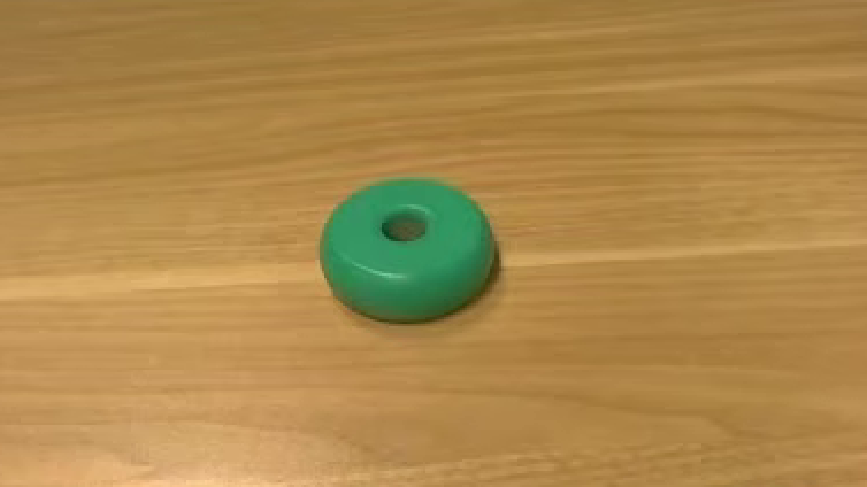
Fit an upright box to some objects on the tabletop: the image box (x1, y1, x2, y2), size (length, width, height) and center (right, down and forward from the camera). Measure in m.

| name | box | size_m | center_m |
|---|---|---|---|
| dark green ring | [320, 179, 494, 322] | [0.054, 0.049, 0.019] | [-0.008, 0.005, 0.300] |

